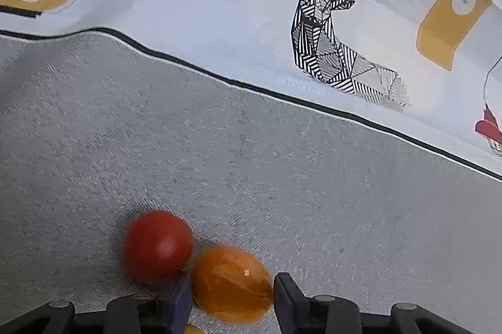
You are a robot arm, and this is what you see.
The true width of the red tomato at column 157, row 252 is 31 millimeters.
The vector from the red tomato at column 157, row 252 to the orange fruit at column 232, row 286 has a length of 38 millimeters.
